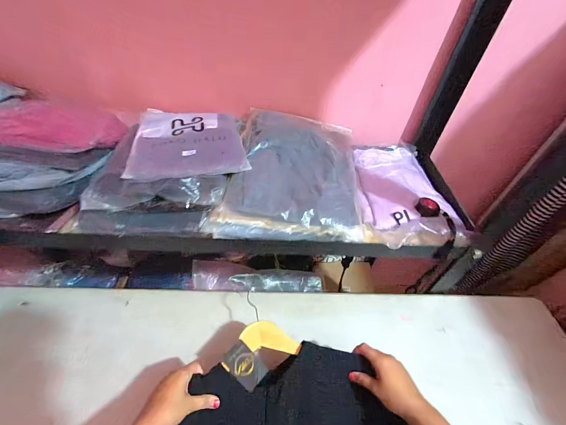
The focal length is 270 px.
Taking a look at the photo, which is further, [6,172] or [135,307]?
[135,307]

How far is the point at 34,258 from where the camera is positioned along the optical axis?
1047 millimetres

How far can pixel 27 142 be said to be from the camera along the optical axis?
552mm

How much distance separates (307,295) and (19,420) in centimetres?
76.5

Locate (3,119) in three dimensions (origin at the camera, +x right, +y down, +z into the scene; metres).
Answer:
(-0.552, -0.183, 0.528)

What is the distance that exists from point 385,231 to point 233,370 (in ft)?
1.415

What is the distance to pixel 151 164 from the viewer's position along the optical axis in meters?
0.580

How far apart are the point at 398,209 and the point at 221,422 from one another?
1.858 ft

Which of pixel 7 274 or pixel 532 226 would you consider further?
pixel 7 274

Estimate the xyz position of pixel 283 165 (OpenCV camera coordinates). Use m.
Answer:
(0.002, -0.113, 0.641)

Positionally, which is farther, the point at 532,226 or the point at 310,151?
the point at 532,226

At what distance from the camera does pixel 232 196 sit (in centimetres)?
57.0

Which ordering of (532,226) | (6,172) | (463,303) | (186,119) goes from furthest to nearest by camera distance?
(532,226)
(186,119)
(463,303)
(6,172)

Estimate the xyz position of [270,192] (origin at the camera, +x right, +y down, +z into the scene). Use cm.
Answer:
(-2.6, -4.4, 58.7)

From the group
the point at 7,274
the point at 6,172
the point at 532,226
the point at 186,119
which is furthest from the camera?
the point at 7,274

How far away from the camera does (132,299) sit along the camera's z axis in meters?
0.683

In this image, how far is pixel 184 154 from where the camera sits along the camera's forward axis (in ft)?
2.008

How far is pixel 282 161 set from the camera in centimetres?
64.7

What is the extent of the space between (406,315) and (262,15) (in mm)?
985

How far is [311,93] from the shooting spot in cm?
82.6

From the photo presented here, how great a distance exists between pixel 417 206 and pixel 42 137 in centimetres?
85.0

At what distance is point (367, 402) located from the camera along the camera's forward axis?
1.583ft

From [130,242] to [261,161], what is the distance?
85.9 cm
